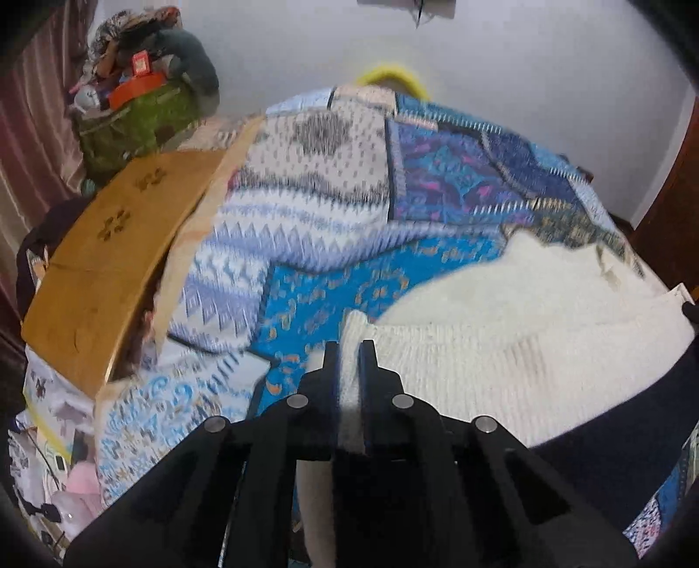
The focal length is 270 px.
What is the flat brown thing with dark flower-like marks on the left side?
A wooden table
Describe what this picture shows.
A black gripper is in front of a cream and dark garment spread on a bed with a patchwork-patterned cover, with a brown surface and a pile of belongings off to the left.
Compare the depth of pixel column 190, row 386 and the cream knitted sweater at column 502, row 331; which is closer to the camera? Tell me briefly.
Should be the cream knitted sweater at column 502, row 331.
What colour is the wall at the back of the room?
White or pale grey
